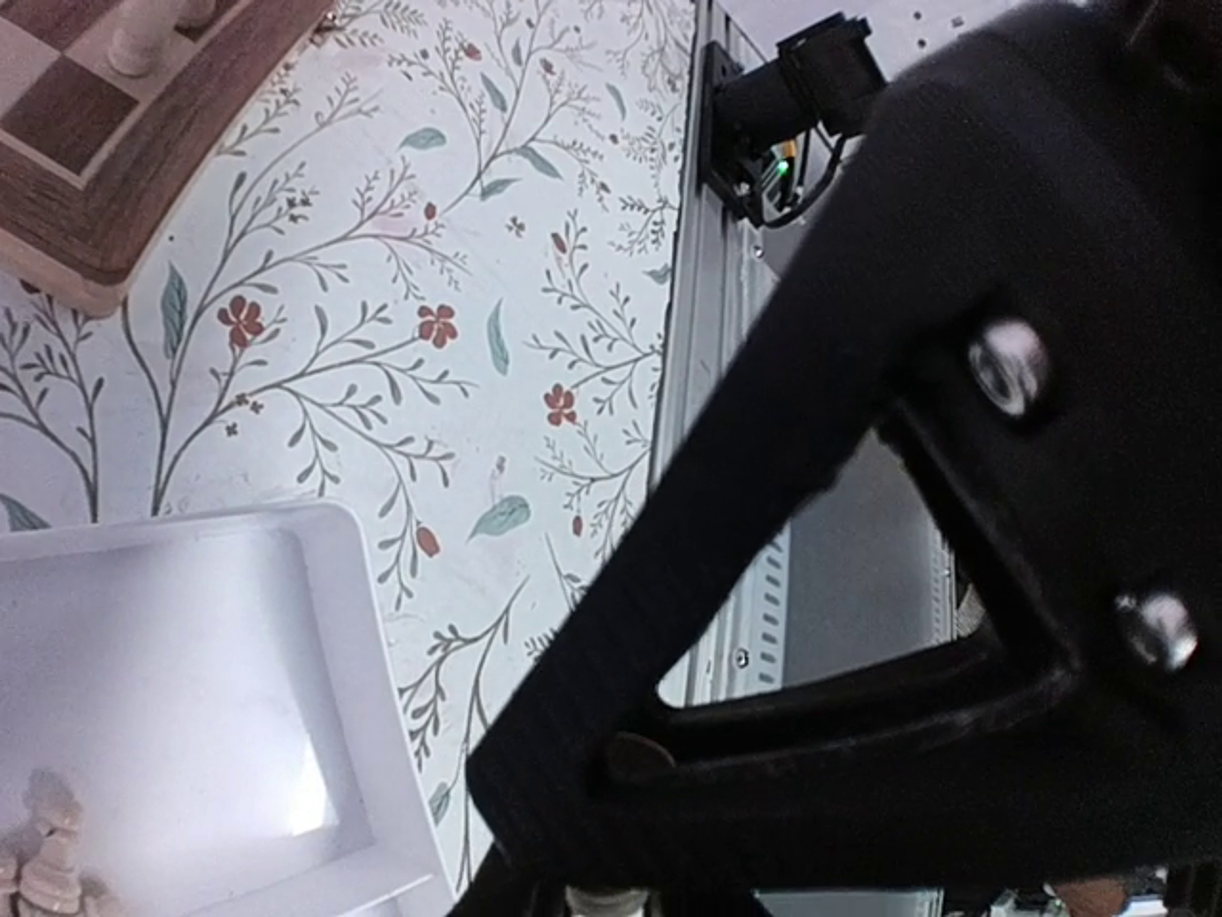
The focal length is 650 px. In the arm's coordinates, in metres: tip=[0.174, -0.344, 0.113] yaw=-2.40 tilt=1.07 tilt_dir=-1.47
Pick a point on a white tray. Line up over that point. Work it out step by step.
White tray: at (197, 673)
Going straight down, the gripper lands at: (359, 726)
Gap right in the image ~ -0.040 m
Gap up in the image ~ 0.010 m
Image right, in the arm's axes = (cos(yaw), sin(yaw)) = (cos(-2.40), sin(-2.40)) = (-0.737, -0.675)
Image up, in the arm's axes = (-sin(yaw), cos(yaw)) = (0.675, -0.737)
Move = gap right * image right + gap up * image up = -0.040 * (-0.737, -0.675) + 0.010 * (0.675, -0.737) = (0.036, 0.020) m
Target = tip + move = (0.174, -0.344) + (0.036, 0.020) = (0.210, -0.324) m
Length of the move = sqrt(0.036**2 + 0.020**2) = 0.041 m
Lined up already (within 0.02 m)? 0.041 >= 0.02, so no
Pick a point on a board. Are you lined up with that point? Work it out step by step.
Board: at (104, 148)
Going straight down, the gripper lands at: (359, 726)
Gap right in the image ~ -0.101 m
Gap up in the image ~ 0.133 m
Image right, in the arm's axes = (cos(yaw), sin(yaw)) = (cos(-2.40), sin(-2.40)) = (-0.737, -0.675)
Image up, in the arm's axes = (-sin(yaw), cos(yaw)) = (0.675, -0.737)
Move = gap right * image right + gap up * image up = -0.101 * (-0.737, -0.675) + 0.133 * (0.675, -0.737) = (0.164, -0.030) m
Target = tip + move = (0.174, -0.344) + (0.164, -0.030) = (0.338, -0.374) m
Length of the move = sqrt(0.164**2 + (-0.030)**2) = 0.167 m
Lined up (within 0.02 m)? 0.167 >= 0.02, so no
